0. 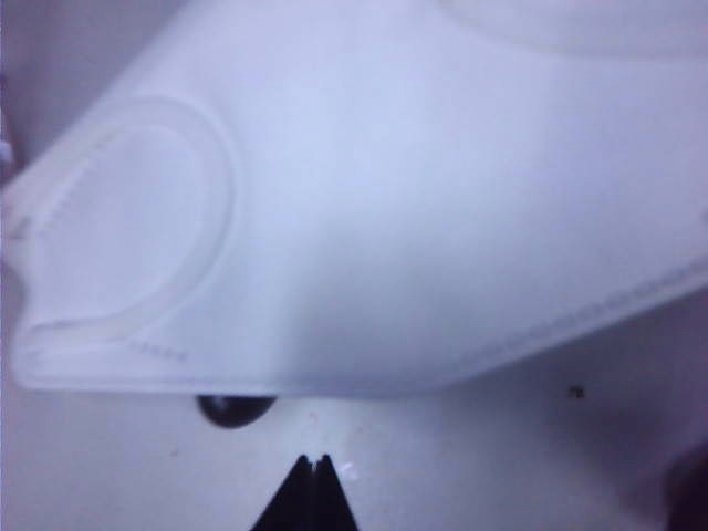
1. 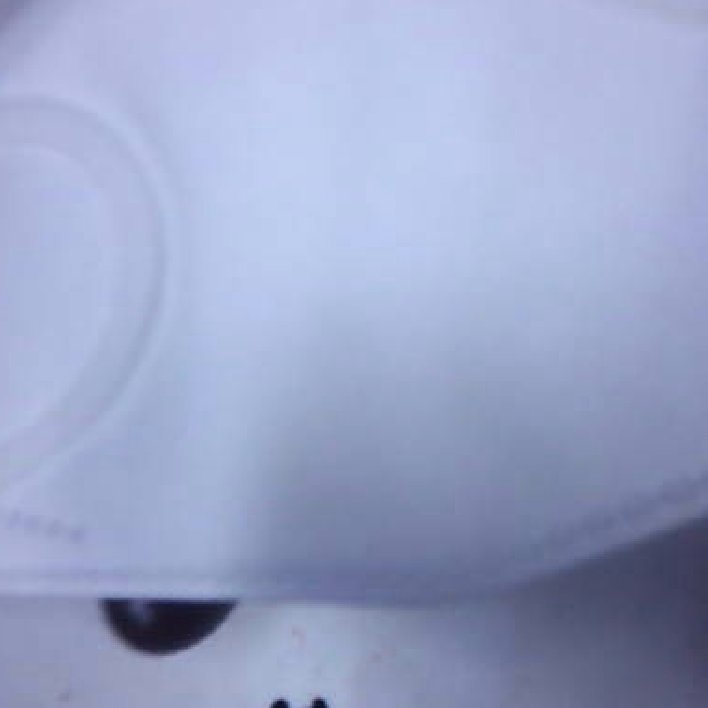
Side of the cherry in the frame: left.
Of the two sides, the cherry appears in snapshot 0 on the left.
